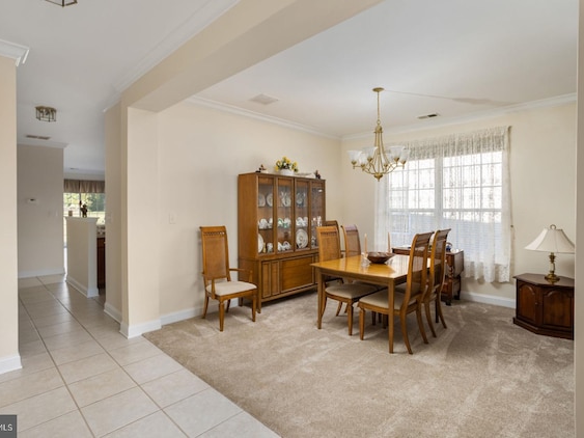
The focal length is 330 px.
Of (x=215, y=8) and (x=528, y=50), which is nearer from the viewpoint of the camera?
(x=215, y=8)

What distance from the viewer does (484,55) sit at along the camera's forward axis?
2.91 m

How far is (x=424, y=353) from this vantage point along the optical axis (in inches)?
119

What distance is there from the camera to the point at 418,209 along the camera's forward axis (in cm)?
519

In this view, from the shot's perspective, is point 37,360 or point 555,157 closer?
point 37,360

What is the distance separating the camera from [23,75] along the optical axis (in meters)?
3.03

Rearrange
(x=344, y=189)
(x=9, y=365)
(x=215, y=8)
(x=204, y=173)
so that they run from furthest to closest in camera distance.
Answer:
(x=344, y=189) → (x=204, y=173) → (x=9, y=365) → (x=215, y=8)

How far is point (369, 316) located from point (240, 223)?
205 centimetres

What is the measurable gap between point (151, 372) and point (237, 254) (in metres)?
2.04

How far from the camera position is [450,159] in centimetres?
486

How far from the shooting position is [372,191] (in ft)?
18.8

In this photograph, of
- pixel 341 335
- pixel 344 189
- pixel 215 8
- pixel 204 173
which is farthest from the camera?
pixel 344 189

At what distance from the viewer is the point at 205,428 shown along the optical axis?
1.96m

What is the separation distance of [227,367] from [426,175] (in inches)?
158

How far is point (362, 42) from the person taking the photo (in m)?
2.61

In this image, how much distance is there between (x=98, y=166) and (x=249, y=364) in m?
8.80

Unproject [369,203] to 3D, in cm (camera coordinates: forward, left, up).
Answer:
(578, -134, 26)

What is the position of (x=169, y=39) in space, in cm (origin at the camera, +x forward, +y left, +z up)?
(245, 93, 135)

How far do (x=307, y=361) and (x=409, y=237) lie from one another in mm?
3144

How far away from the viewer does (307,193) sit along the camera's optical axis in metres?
4.98

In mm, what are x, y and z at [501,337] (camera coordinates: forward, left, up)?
(3418, -2110, -1200)

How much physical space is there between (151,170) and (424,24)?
9.23 ft

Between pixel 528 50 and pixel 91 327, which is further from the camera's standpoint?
pixel 91 327
